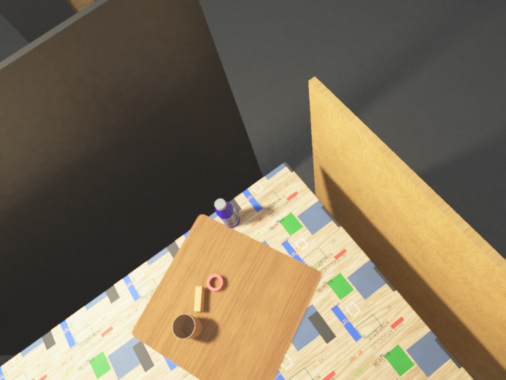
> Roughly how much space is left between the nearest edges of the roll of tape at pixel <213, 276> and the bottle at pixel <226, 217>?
Approximately 146 millimetres
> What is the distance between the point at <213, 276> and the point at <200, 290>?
Approximately 53 millimetres
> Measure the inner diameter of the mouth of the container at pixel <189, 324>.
Approximately 62 millimetres
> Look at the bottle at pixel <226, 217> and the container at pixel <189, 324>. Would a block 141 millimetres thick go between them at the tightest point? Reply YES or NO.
YES
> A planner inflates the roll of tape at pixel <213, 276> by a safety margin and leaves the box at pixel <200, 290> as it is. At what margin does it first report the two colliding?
Approximately 12 millimetres
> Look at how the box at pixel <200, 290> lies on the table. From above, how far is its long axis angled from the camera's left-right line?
Approximately 89 degrees
